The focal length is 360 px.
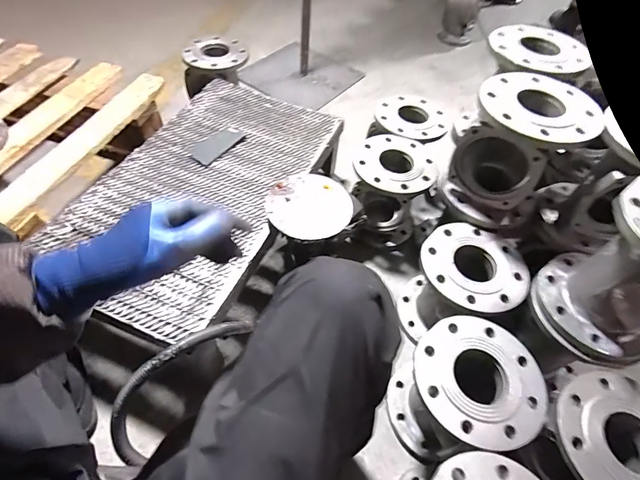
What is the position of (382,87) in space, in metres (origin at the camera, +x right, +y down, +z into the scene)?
(0.238, -0.577, 1.359)

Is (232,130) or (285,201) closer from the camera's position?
(285,201)

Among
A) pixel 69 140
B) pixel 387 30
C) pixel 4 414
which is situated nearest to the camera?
pixel 4 414

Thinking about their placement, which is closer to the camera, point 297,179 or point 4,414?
point 4,414

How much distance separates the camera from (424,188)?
2.591 feet

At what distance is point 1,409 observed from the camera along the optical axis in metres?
0.363

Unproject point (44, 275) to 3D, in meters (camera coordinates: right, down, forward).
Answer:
(-0.213, 0.028, 0.278)

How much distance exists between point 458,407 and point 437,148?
0.590 metres

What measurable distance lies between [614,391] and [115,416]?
74.0 cm

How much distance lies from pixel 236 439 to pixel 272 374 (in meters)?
0.058

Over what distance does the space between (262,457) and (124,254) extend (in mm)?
200

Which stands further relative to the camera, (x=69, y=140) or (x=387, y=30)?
(x=387, y=30)

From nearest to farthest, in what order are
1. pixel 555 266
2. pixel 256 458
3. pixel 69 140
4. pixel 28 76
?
pixel 256 458 < pixel 555 266 < pixel 69 140 < pixel 28 76

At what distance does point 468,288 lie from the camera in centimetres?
63.9

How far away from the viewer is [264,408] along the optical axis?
0.302m

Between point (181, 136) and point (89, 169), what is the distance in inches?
14.52

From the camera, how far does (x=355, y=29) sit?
1.492 m

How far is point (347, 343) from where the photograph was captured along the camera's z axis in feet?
1.043

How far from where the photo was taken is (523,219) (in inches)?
28.72

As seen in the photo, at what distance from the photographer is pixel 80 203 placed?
71.4 cm

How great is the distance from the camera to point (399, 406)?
72.1 centimetres

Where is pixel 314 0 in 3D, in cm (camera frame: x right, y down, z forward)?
(-2.0, -89.3, 134.1)

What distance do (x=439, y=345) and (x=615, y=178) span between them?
15.19 inches
